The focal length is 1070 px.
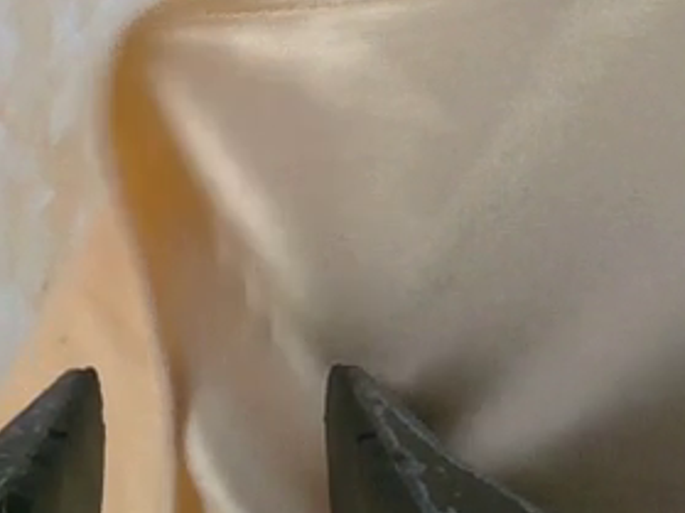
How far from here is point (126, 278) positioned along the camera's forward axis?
185mm

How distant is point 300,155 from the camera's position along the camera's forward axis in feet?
0.519

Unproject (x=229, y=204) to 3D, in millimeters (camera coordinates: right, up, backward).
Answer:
(-18, 8, -168)

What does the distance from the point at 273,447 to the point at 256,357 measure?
0.014m

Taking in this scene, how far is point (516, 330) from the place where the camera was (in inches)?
5.07

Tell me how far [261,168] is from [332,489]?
0.050 m

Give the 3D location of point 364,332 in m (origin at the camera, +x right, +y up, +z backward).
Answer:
(0.003, -0.010, -0.147)

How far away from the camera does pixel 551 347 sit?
12.5cm

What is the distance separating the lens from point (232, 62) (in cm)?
17.0

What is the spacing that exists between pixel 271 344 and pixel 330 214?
0.074 feet

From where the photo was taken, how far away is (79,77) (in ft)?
0.691

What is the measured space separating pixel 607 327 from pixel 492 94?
1.29 inches

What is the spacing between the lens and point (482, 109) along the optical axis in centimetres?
13.4

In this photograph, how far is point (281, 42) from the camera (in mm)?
162

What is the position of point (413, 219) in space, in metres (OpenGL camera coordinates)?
(0.009, 0.005, -0.141)

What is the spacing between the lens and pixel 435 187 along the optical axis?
0.138m
